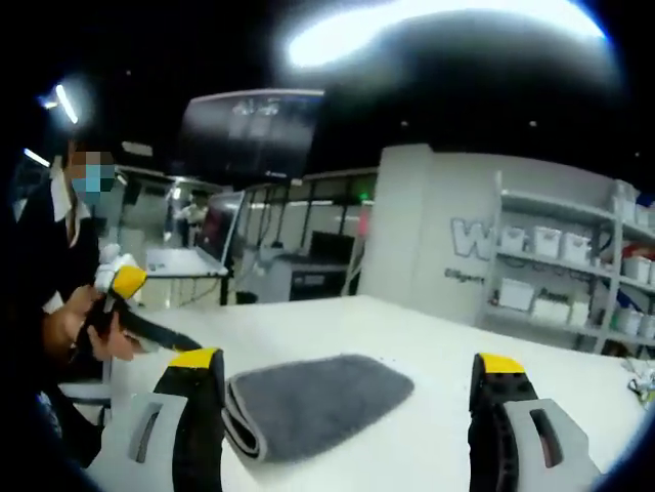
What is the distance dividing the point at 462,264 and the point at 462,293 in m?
0.354

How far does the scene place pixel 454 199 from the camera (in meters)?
2.500

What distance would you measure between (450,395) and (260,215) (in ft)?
19.859

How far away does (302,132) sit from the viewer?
60.8cm

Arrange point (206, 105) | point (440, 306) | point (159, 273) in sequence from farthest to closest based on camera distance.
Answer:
point (440, 306)
point (206, 105)
point (159, 273)

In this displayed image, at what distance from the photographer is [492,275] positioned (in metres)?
2.158

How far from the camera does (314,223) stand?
4.587m

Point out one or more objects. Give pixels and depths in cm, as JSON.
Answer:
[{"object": "white table", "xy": [430, 349], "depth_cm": 60.8}]

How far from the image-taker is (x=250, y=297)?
2.393m

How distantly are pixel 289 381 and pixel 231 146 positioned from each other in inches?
27.92

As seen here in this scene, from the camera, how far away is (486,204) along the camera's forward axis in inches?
88.27

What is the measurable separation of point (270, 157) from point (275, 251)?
2.018 metres

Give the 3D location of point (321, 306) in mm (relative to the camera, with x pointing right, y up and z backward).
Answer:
(-78, -214, -895)

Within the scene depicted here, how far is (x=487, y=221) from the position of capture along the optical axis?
7.302 ft

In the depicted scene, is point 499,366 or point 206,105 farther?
point 206,105

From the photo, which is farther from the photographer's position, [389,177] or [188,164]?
[389,177]

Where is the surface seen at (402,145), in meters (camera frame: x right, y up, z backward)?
(0.935, 1.668, -2.888)

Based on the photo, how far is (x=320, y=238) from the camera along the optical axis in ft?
13.372
